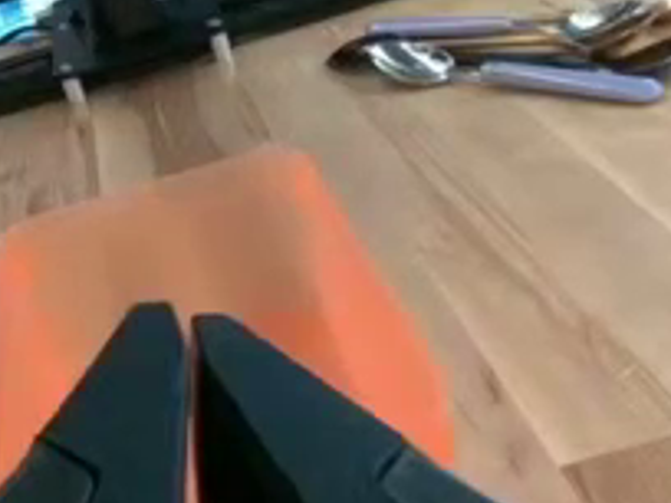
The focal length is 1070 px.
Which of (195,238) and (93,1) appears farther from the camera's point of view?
(93,1)

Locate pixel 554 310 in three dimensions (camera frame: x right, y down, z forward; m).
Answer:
(0.077, 0.021, 0.418)

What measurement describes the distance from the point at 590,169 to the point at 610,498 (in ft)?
0.659

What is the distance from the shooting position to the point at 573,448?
357 mm

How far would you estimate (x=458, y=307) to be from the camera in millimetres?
430

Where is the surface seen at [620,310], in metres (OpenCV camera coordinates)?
(0.098, 0.020, 0.411)

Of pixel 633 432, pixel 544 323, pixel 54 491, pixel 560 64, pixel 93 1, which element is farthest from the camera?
pixel 93 1

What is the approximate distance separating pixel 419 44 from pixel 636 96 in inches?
5.83

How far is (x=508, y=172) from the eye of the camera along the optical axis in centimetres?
51.4

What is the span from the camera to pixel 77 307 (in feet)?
1.415

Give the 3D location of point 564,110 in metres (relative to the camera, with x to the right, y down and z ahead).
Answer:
(0.109, -0.071, 0.555)

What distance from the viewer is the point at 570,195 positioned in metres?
0.487

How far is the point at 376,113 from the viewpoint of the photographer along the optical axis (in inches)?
23.45

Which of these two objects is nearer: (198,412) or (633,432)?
(198,412)

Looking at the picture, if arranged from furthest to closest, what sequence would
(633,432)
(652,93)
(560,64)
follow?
1. (560,64)
2. (652,93)
3. (633,432)

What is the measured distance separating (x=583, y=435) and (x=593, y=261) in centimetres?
9.8

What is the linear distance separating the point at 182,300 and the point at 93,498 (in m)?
0.378

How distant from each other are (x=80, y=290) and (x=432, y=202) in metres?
0.168

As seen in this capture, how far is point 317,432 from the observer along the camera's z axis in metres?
0.079

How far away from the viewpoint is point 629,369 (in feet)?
1.257

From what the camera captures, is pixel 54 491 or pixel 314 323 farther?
pixel 314 323

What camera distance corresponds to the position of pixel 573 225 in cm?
46.6

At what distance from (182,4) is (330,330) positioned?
0.390 meters
